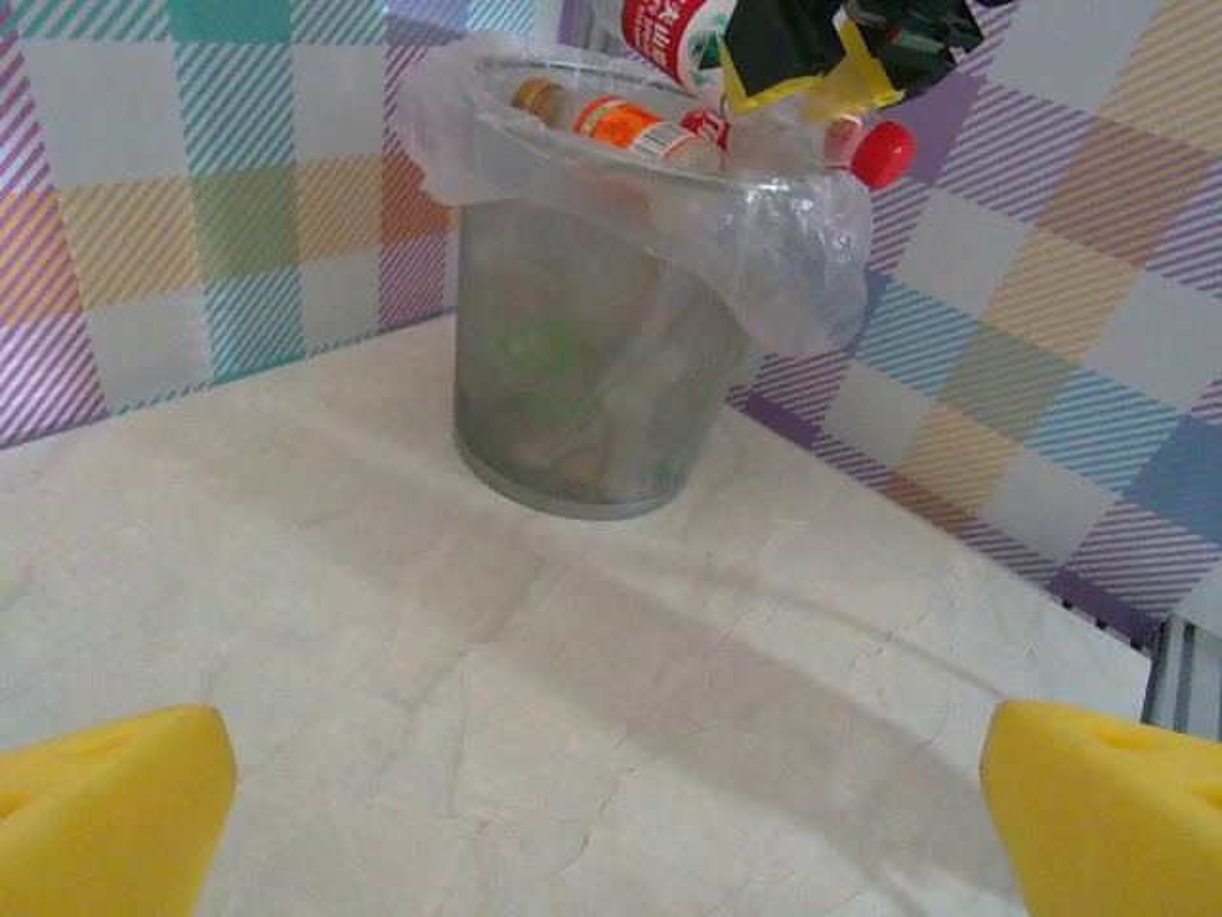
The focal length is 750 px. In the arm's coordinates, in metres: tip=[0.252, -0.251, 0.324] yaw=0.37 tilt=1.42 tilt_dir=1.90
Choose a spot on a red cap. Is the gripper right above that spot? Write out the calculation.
Red cap: at (883, 151)
Spot straight below the gripper: below the picture
Offset right in the picture ≈ 0.149 m
Offset up in the picture ≈ 0.356 m
Picture right, in the arm's axes = (cos(yaw), sin(yaw)) = (cos(0.37), sin(0.37)) = (0.932, 0.362)
Picture up, in the arm's axes = (-sin(yaw), cos(yaw)) = (-0.362, 0.932)
Move = offset right · picture right + offset up · picture up = 0.149 · (0.932, 0.362) + 0.356 · (-0.362, 0.932) = (0.010, 0.386) m
Goal = tip + move = (0.252, -0.251) + (0.010, 0.386) = (0.262, 0.135) m
Distance to move = √(0.010² + 0.386²) = 0.386 m
Lined up (within 0.02 m)? 0.386 ≥ 0.02, so no
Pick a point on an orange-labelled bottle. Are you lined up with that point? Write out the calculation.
Orange-labelled bottle: at (621, 125)
Spot straight below the gripper: below the picture
Offset right in the picture ≈ 0.017 m
Offset up in the picture ≈ 0.419 m
Picture right, in the arm's axes = (cos(yaw), sin(yaw)) = (cos(0.37), sin(0.37)) = (0.932, 0.362)
Picture up, in the arm's axes = (-sin(yaw), cos(yaw)) = (-0.362, 0.932)
Move = offset right · picture right + offset up · picture up = 0.017 · (0.932, 0.362) + 0.419 · (-0.362, 0.932) = (-0.136, 0.397) m
Goal = tip + move = (0.252, -0.251) + (-0.136, 0.397) = (0.116, 0.146) m
Distance to move = √((-0.136)² + 0.397²) = 0.420 m
Lined up (within 0.02 m)? 0.420 ≥ 0.02, so no
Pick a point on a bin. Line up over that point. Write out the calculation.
Bin: at (575, 383)
Spot straight below the gripper: below the picture
Offset right in the picture ≈ 0.021 m
Offset up in the picture ≈ 0.396 m
Picture right, in the arm's axes = (cos(yaw), sin(yaw)) = (cos(0.37), sin(0.37)) = (0.932, 0.362)
Picture up, in the arm's axes = (-sin(yaw), cos(yaw)) = (-0.362, 0.932)
Move = offset right · picture right + offset up · picture up = 0.021 · (0.932, 0.362) + 0.396 · (-0.362, 0.932) = (-0.124, 0.377) m
Goal = tip + move = (0.252, -0.251) + (-0.124, 0.377) = (0.128, 0.126) m
Distance to move = √((-0.124)² + 0.377²) = 0.397 m
Lined up already (within 0.02 m)? 0.397 ≥ 0.02, so no
